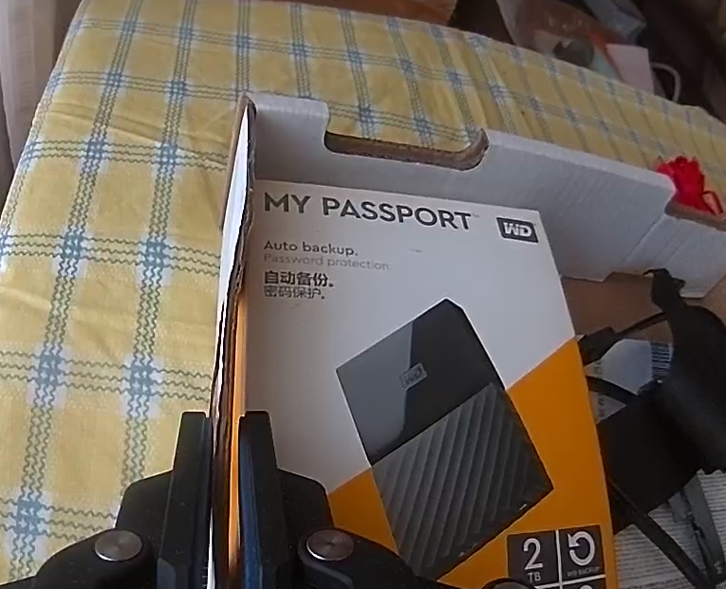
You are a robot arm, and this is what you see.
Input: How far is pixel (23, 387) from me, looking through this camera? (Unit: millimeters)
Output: In camera coordinates, pixel (23, 387) has a depth of 155 mm.
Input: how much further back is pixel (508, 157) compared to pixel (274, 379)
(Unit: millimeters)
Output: The depth offset of pixel (508, 157) relative to pixel (274, 379) is 49 mm.
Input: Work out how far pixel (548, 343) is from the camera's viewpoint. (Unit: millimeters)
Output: Pixel (548, 343) has a depth from the camera of 169 mm.
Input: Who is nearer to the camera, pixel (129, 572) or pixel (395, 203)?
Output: Of pixel (129, 572) and pixel (395, 203), the shallower in depth is pixel (129, 572).
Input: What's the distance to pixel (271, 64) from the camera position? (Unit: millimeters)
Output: As far as I can tell, pixel (271, 64) is 272 mm from the camera.
